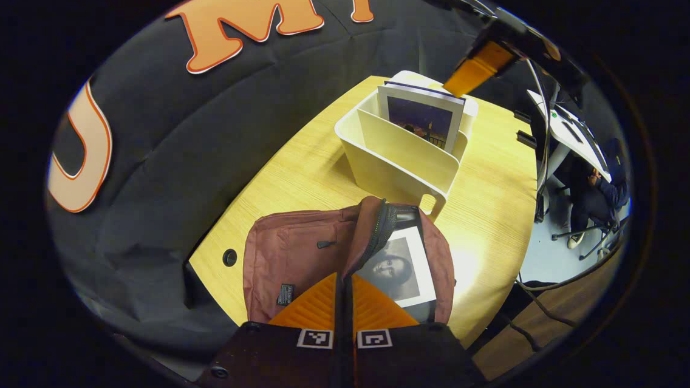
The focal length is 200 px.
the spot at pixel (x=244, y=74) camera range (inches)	11.7
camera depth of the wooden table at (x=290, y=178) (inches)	19.5
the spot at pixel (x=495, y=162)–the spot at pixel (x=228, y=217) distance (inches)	29.9
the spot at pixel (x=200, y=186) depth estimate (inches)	13.9
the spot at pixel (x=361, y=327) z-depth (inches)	2.9
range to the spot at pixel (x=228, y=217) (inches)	18.1
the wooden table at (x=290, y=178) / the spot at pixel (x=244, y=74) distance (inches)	12.6
